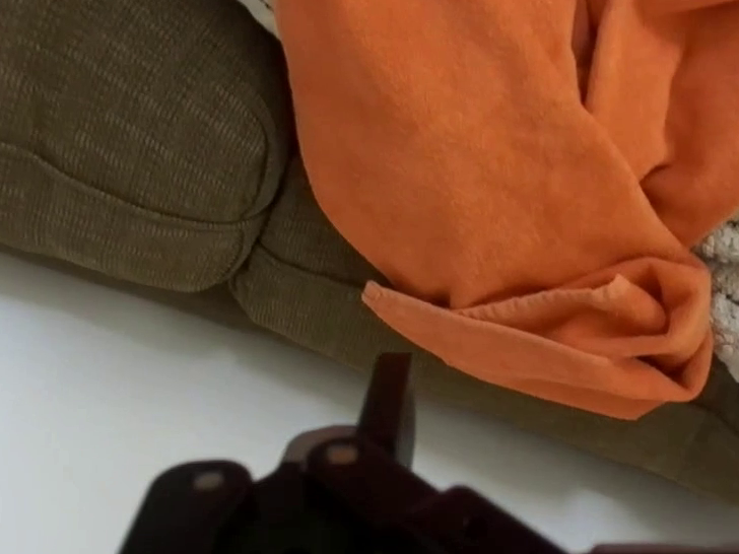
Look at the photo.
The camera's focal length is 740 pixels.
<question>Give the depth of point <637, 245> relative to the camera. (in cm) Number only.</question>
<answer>48.9</answer>
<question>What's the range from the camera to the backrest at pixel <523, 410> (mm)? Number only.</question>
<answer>658</answer>
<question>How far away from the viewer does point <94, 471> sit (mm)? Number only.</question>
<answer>653</answer>
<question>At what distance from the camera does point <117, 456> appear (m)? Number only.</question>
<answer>0.662</answer>
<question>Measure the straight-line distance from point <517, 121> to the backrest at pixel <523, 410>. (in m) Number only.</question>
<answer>0.299</answer>
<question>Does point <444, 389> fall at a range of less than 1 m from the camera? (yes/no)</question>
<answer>yes</answer>
